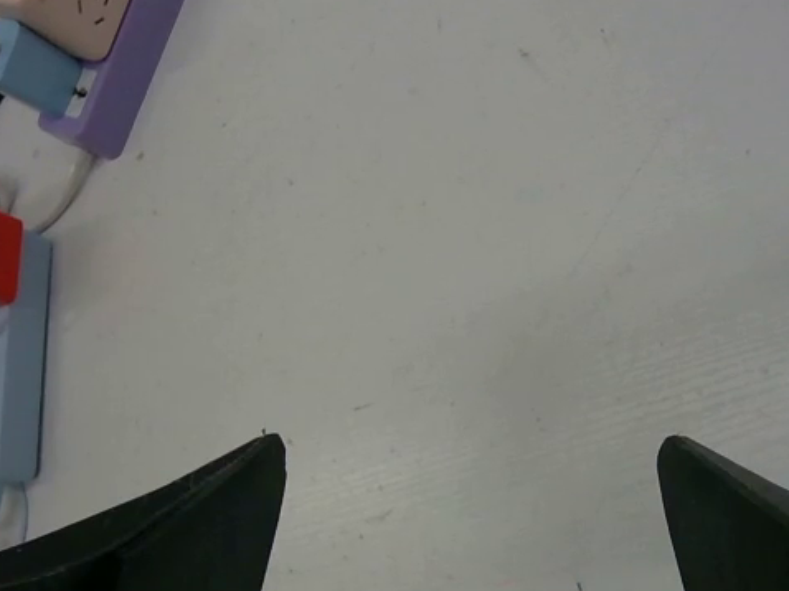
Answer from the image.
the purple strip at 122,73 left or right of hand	Left
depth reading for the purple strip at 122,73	17in
